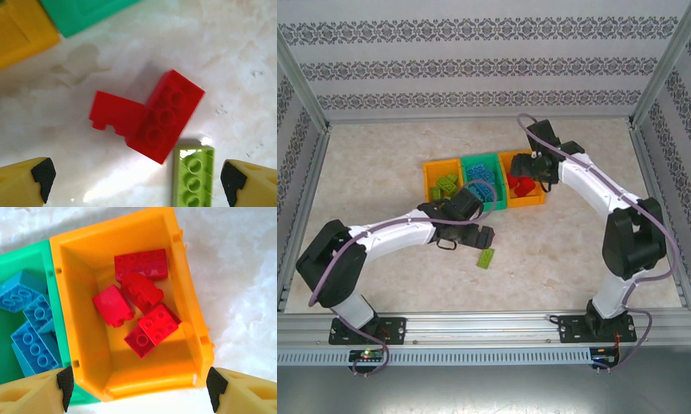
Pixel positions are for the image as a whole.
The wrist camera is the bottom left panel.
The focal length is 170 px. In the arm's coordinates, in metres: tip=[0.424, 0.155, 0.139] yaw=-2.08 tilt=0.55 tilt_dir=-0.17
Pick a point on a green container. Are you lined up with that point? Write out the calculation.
Green container: at (26, 254)
Going straight down, the gripper lands at: (158, 346)
Error right in the image ≈ -0.123 m
Error up in the image ≈ 0.099 m
Image right, in the arm's axes = (cos(yaw), sin(yaw)) = (cos(-2.08), sin(-2.08)) = (-0.487, -0.873)
Image up, in the arm's axes = (-sin(yaw), cos(yaw)) = (0.873, -0.487)
Move = error right * image right + error up * image up = -0.123 * (-0.487, -0.873) + 0.099 * (0.873, -0.487) = (0.146, 0.059) m
Goal = tip + move = (0.424, 0.155) + (0.146, 0.059) = (0.570, 0.214) m
Length of the move = sqrt(0.146^2 + 0.059^2) = 0.157 m
Lined up (within 0.02 m)? 0.157 >= 0.02, so no
